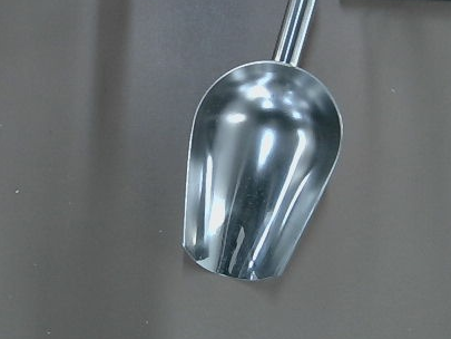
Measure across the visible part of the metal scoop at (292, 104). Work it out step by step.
Real span ≈ 8.7 cm
Opposite edges: (209, 88), (340, 114)
Span in the image = √((340 - 209)² + (114 - 88)²) = 134 px
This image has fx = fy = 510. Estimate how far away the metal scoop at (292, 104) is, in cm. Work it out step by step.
Distance = focal length × real span / span in the image = 510 × 8.7 / 134 = 33.1 cm
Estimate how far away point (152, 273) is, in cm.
36.9
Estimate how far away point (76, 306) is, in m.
0.367
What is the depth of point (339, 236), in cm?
36.9
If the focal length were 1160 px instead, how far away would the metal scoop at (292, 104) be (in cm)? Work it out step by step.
Distance = focal length × real span / span in the image = 1160 × 8.7 / 134 = 75.3 cm
